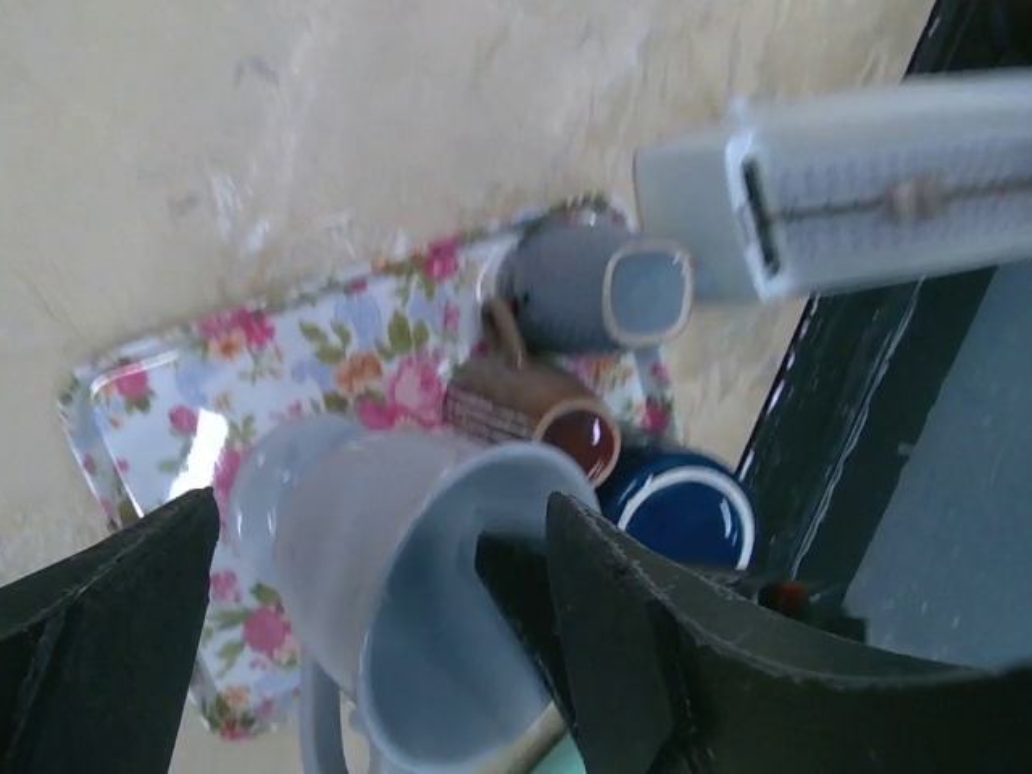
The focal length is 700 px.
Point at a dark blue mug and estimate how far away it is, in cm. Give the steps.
Pixel: (671, 495)
Endpoints: (611, 473), (753, 535)
Size in the image = √((753 - 611)² + (535 - 473)²) = 155 px
Real size ≈ 7.3 cm
Distance = focal length · real size / size in the image = 700 · 7.3 / 155 = 33.0 cm
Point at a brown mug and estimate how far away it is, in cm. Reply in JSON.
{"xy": [520, 399], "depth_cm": 29.9}
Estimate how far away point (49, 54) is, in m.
0.298
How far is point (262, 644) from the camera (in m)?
0.366
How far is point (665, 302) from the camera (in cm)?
28.6
